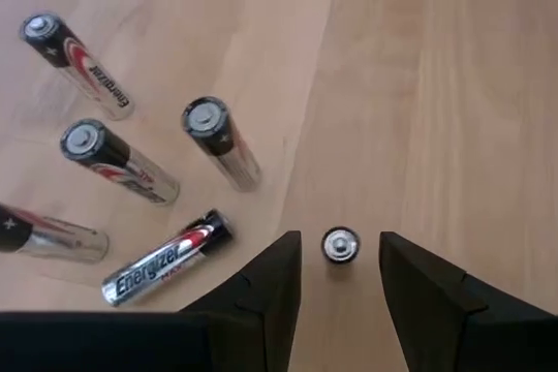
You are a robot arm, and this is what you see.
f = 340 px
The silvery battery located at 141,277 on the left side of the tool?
Yes.

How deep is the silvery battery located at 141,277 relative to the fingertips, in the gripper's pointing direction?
7 millimeters.

